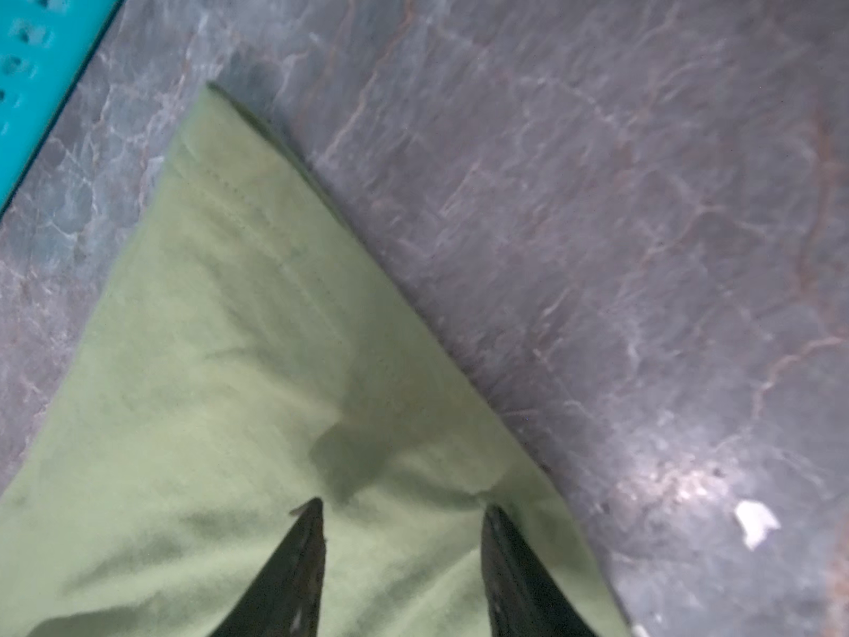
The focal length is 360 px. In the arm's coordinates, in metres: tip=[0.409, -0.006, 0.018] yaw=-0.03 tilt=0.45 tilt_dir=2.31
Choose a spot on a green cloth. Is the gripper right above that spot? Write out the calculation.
Green cloth: at (262, 386)
Spot straight below the gripper: (410, 507)
Gap right in the picture: about -0.048 m
Gap up in the picture: about 0.028 m
Picture right, in the arm's axes = (cos(yaw), sin(yaw)) = (cos(-0.03), sin(-0.03)) = (1.000, -0.030)
Picture up, in the arm's axes = (-sin(yaw), cos(yaw)) = (0.030, 1.000)
Move = gap right * picture right + gap up * picture up = -0.048 * (1.000, -0.030) + 0.028 * (0.030, 1.000) = (-0.047, 0.029) m
Target = tip + move = (0.409, -0.006) + (-0.047, 0.029) = (0.362, 0.023) m
Length of the move = sqrt((-0.047)^2 + 0.029^2) = 0.055 m
Lined up (within 0.02 m)? 0.055 >= 0.02, so no
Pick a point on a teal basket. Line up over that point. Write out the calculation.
Teal basket: at (4, 54)
Spot straight below the gripper: (410, 507)
Gap right in the picture: about -0.102 m
Gap up in the picture: about 0.114 m
Picture right, in the arm's axes = (cos(yaw), sin(yaw)) = (cos(-0.03), sin(-0.03)) = (1.000, -0.030)
Picture up, in the arm's axes = (-sin(yaw), cos(yaw)) = (0.030, 1.000)
Move = gap right * picture right + gap up * picture up = -0.102 * (1.000, -0.030) + 0.114 * (0.030, 1.000) = (-0.099, 0.117) m
Target = tip + move = (0.409, -0.006) + (-0.099, 0.117) = (0.310, 0.111) m
Length of the move = sqrt((-0.099)^2 + 0.117^2) = 0.153 m
Lined up already (within 0.02 m)? 0.153 >= 0.02, so no
